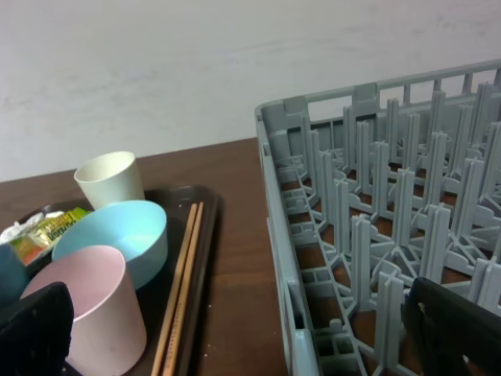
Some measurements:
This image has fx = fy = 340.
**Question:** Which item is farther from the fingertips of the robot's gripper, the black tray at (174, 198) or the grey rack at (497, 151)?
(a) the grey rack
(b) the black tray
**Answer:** (b)

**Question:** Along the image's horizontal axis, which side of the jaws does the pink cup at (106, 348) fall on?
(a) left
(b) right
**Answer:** (a)

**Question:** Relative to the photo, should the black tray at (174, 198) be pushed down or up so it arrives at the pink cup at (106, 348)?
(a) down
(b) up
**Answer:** (a)

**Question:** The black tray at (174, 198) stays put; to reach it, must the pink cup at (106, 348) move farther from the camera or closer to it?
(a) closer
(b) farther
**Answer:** (b)

